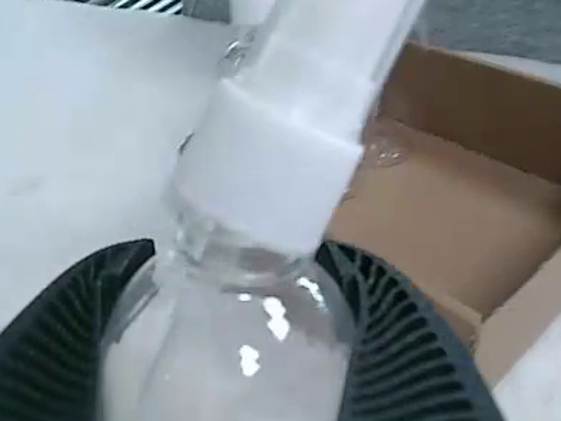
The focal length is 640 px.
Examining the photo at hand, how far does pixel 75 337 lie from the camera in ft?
0.33

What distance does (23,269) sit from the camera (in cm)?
31.8

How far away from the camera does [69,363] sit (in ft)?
0.32

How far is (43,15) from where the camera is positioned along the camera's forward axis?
59.8 cm

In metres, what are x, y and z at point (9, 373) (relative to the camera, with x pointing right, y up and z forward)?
(-0.038, -0.023, 0.090)

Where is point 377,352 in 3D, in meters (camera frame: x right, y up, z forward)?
(0.014, -0.021, 0.100)

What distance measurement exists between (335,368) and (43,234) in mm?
272

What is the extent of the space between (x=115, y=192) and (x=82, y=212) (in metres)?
0.02

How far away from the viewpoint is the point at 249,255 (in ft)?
0.33

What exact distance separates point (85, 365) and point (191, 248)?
0.078 feet

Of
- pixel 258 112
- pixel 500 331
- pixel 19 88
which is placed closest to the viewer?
pixel 258 112

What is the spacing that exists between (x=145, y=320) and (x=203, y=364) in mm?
12

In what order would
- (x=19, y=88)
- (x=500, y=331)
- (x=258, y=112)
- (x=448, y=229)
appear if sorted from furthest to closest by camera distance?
(x=19, y=88) → (x=448, y=229) → (x=500, y=331) → (x=258, y=112)

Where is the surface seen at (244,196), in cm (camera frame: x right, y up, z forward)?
(-0.5, 0.2, 9.7)

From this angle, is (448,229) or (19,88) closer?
(448,229)

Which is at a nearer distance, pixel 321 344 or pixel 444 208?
pixel 321 344

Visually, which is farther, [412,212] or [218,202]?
[412,212]

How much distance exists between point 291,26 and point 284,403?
57mm

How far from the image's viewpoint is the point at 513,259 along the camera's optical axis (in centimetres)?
30.9

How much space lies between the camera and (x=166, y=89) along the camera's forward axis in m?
0.47

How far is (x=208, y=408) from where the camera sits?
101 millimetres

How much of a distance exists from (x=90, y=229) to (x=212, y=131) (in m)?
0.26

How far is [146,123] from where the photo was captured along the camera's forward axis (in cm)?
42.6
